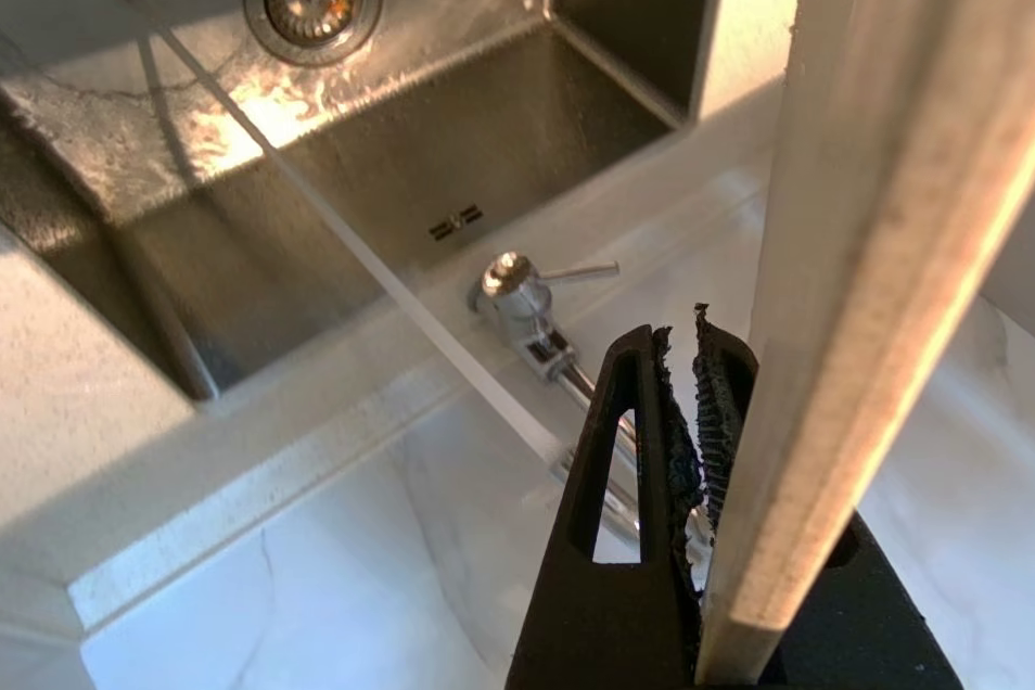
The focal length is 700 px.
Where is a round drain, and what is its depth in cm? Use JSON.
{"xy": [312, 18], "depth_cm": 59.2}
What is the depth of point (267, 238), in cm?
60.5
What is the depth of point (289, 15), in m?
0.58
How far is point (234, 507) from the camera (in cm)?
58.6
